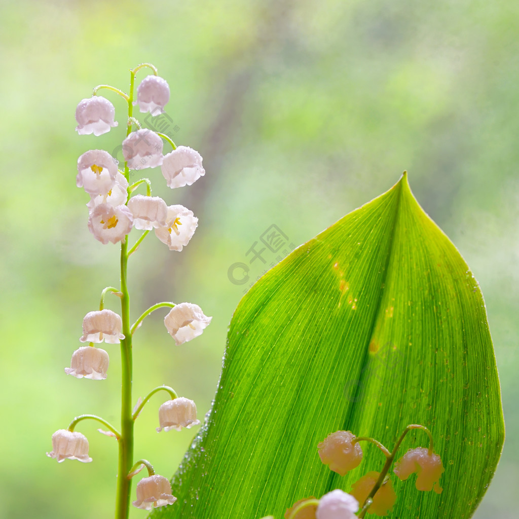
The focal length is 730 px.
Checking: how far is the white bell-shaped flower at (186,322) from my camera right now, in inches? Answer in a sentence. The white bell-shaped flower at (186,322) is at a depth of 4.9 in.
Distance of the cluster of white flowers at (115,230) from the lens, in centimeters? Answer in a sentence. From the viewpoint of this photo, the cluster of white flowers at (115,230) is 11.3 cm away.
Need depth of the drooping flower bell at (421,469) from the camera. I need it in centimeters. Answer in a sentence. Looking through the camera, the drooping flower bell at (421,469) is about 10.8 cm away.
